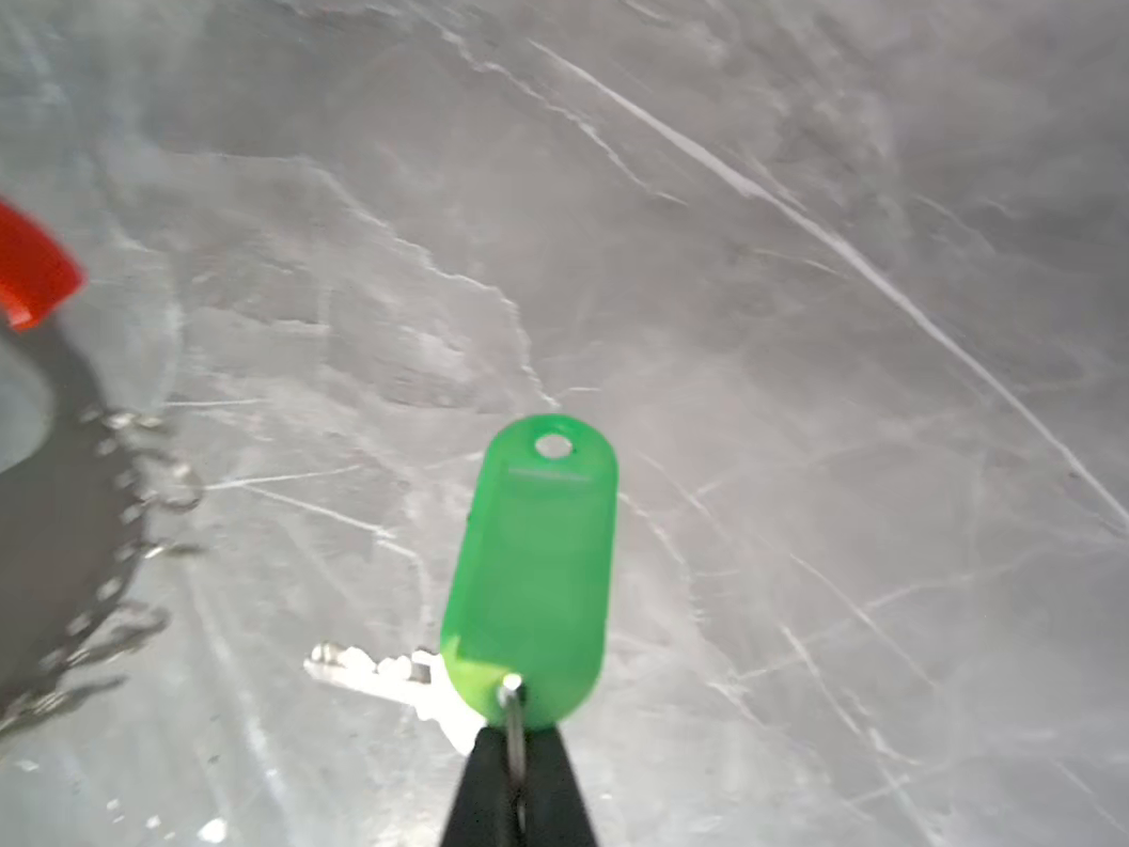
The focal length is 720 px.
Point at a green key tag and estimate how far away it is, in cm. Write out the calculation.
Pixel: (526, 613)
Opposite edges: (458, 561), (609, 579)
Apparent size = √((609 − 458)² + (579 − 561)²) = 152 px
Real size ≈ 2.1 cm
Distance from the camera = focal length × real size / apparent size = 720 × 2.1 / 152 = 9.9 cm
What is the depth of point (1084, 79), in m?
0.226
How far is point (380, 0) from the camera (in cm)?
36.4
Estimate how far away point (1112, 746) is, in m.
0.191
